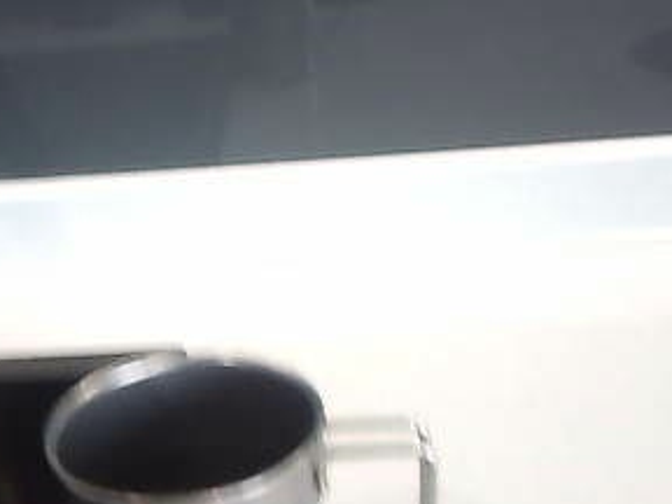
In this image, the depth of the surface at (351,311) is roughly 56.4 cm.
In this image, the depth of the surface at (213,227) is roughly 61.3 cm.
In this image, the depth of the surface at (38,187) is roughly 60.7 cm.
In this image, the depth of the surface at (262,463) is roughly 30.8 cm.
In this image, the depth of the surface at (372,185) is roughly 60.7 cm.
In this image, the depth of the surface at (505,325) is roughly 54.0 cm.
